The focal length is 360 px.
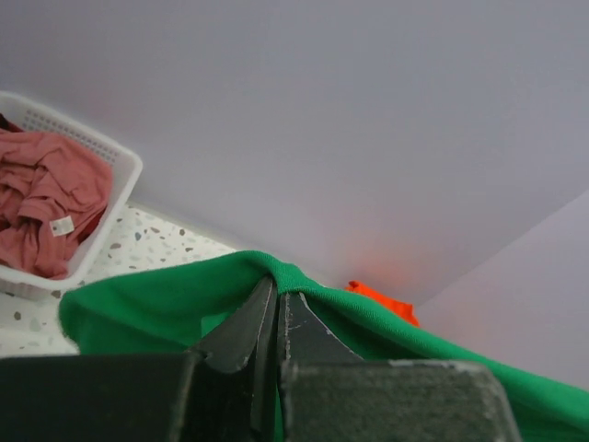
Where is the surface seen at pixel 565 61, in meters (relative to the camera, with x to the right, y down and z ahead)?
(0.479, -0.294, 0.641)

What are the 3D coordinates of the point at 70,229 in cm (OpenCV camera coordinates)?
(-37.3, 0.9, 57.7)

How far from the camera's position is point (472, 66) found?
637mm

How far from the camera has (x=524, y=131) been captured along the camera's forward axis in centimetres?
73.7

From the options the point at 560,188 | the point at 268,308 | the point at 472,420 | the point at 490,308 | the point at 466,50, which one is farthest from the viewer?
the point at 490,308

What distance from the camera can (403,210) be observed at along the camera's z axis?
861mm

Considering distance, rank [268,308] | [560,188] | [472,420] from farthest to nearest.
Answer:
[560,188] → [268,308] → [472,420]

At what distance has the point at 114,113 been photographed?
656 millimetres

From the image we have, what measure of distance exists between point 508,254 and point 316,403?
1.107 metres

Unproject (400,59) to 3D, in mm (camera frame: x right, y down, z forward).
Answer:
(175, -287, 622)

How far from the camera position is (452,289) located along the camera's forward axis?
1.080 metres

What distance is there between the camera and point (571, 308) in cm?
80.5

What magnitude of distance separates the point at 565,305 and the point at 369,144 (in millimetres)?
592

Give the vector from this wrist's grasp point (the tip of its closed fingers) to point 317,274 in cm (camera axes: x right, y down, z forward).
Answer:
(5.4, 11.6, 84.8)

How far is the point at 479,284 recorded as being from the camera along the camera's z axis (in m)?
1.011

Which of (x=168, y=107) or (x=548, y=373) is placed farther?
(x=548, y=373)

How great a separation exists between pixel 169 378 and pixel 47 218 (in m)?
0.636

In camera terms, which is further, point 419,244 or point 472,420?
point 419,244

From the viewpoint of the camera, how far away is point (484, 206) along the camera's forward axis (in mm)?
872

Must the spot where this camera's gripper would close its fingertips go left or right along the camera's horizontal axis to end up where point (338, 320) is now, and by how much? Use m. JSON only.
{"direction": "right", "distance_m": 0.022}

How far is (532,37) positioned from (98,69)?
0.743 m

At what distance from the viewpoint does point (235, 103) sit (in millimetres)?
656

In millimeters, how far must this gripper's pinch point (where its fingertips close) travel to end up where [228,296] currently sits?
22

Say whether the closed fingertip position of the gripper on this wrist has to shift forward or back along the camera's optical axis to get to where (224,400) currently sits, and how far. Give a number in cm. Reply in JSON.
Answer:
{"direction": "back", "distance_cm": 9.9}

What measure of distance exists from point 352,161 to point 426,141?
156 millimetres

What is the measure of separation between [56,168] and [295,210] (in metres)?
0.469

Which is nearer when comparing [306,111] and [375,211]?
[306,111]
